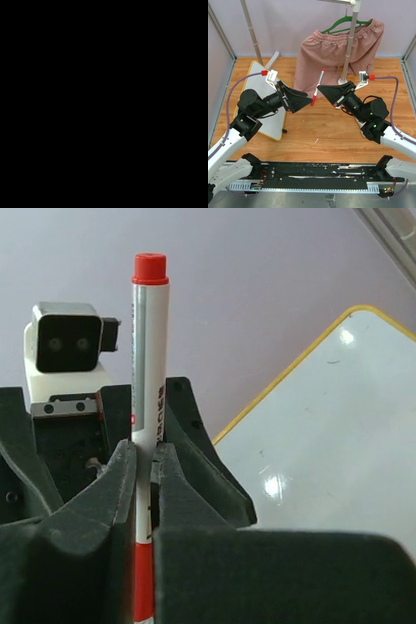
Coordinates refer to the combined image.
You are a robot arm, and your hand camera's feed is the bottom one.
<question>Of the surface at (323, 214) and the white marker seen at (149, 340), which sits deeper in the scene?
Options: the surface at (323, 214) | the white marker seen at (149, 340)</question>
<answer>the surface at (323, 214)</answer>
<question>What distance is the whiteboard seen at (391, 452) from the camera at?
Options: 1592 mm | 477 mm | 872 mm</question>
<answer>477 mm</answer>
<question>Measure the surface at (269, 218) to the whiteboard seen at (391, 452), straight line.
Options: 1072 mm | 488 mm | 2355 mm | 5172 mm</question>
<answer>488 mm</answer>
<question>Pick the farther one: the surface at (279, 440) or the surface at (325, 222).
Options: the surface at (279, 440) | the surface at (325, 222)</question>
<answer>the surface at (325, 222)</answer>
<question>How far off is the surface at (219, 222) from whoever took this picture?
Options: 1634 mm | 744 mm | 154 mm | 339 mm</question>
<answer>744 mm</answer>
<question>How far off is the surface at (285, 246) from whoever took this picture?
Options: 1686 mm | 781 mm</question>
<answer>781 mm</answer>
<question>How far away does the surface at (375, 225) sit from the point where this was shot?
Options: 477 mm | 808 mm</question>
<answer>808 mm</answer>
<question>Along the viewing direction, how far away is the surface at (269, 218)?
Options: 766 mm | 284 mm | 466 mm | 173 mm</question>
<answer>766 mm</answer>
